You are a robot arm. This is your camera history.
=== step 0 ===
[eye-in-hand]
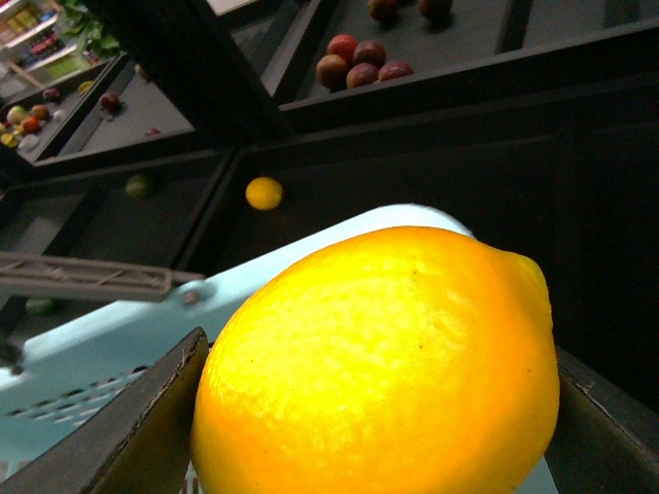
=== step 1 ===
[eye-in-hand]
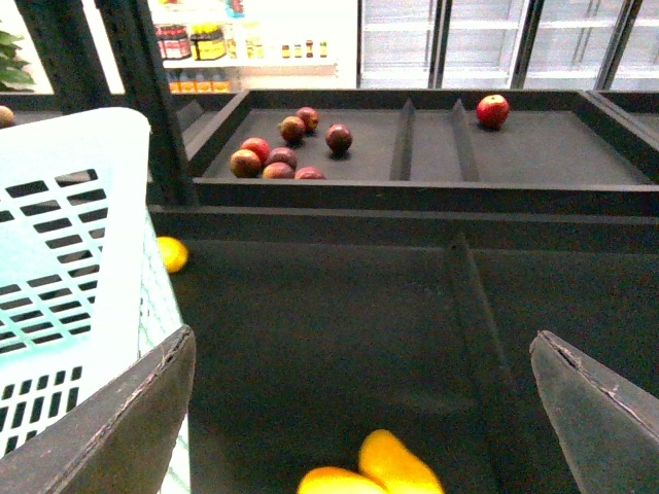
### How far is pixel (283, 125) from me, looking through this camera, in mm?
The depth is 1013 mm.

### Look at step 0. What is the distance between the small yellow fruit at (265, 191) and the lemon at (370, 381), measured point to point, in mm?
793 mm or so.

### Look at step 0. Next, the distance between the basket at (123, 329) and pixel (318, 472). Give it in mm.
It comes to 167 mm.

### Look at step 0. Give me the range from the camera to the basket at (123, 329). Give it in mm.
It's about 196 mm away.

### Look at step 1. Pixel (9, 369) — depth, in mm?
Roughly 346 mm from the viewpoint.

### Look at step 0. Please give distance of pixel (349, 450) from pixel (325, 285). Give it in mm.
The distance is about 28 mm.

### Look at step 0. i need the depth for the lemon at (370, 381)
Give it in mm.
The depth is 64 mm.

